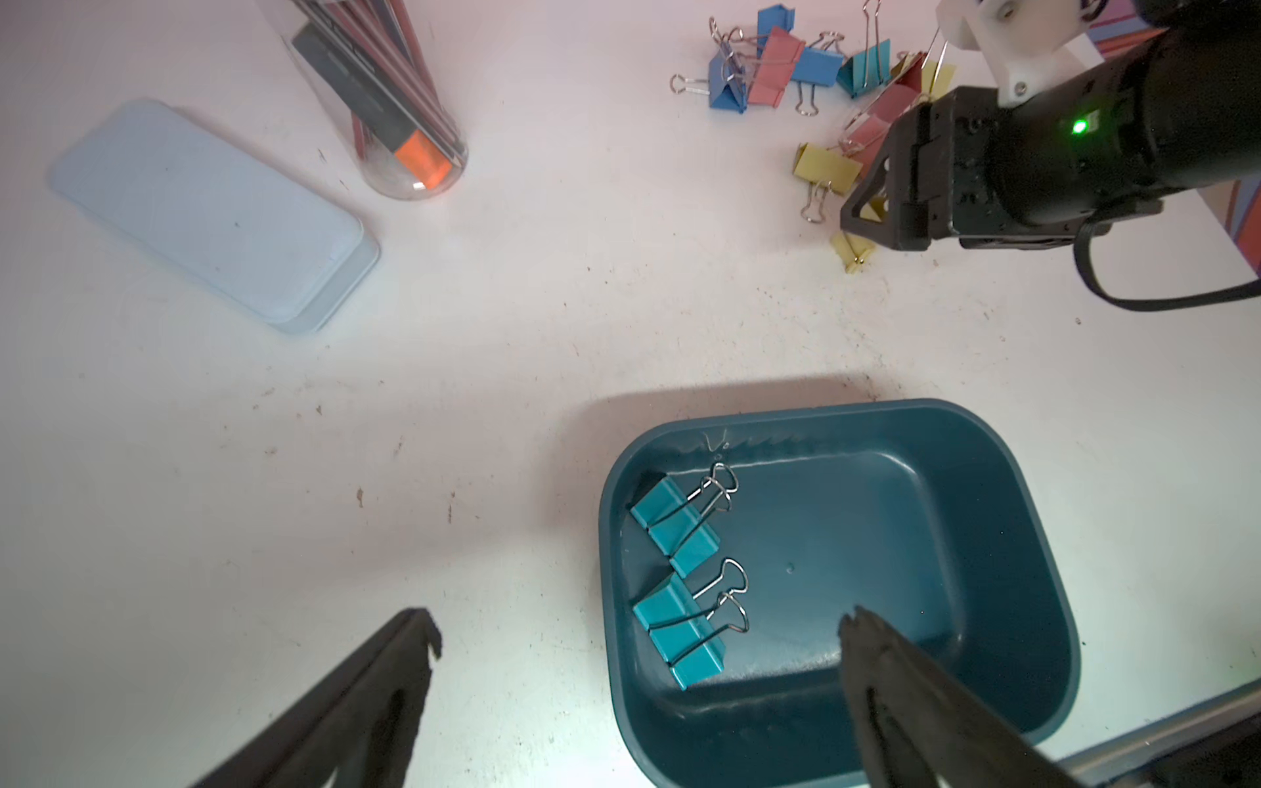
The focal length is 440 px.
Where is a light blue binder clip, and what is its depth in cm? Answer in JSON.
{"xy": [667, 513], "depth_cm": 27.0}
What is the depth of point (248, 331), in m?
0.301
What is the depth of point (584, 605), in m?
0.269
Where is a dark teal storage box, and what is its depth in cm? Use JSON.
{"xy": [882, 515], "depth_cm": 30.0}
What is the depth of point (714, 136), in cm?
39.9
